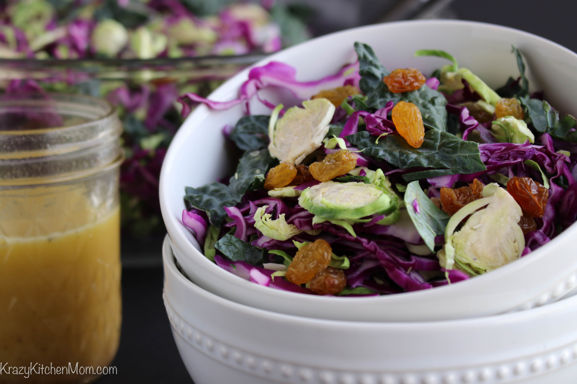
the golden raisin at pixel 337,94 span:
2 centimeters
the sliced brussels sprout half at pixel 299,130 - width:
2 centimeters
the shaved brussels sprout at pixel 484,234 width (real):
3 centimeters
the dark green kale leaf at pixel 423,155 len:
4 centimeters
